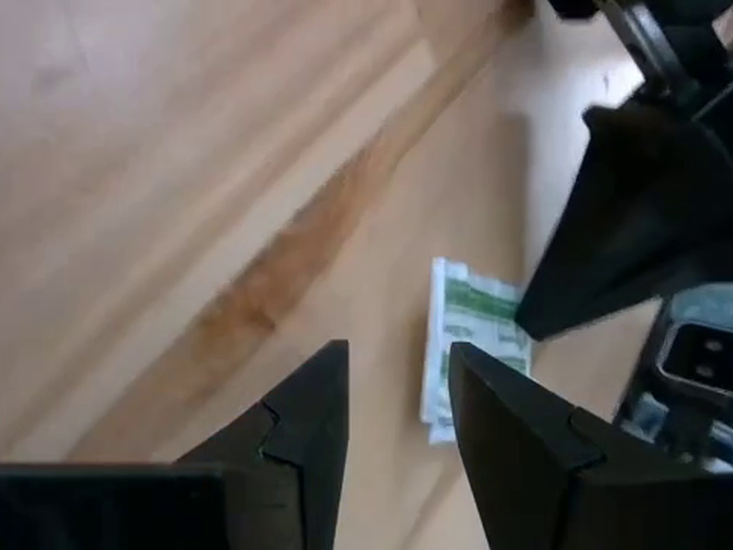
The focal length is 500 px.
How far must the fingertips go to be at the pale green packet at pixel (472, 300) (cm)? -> 5.5 centimeters
